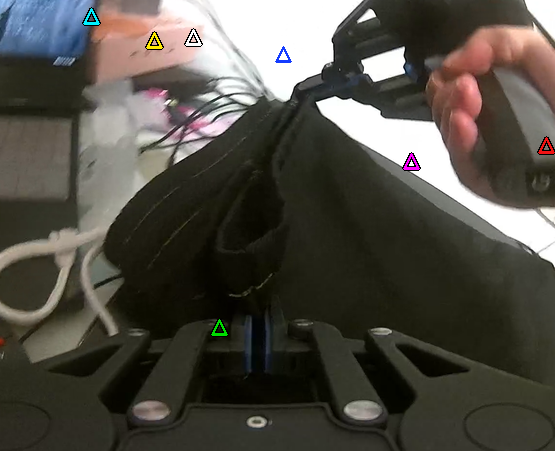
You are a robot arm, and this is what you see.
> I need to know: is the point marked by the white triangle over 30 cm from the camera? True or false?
True
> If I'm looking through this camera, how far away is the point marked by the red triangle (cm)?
12.1 cm
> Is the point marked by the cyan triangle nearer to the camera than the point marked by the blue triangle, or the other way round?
The point marked by the cyan triangle
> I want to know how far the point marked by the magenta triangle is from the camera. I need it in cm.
53.8 cm
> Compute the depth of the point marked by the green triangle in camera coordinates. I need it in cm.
10.7 cm
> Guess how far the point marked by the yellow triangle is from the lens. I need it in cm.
39.0 cm
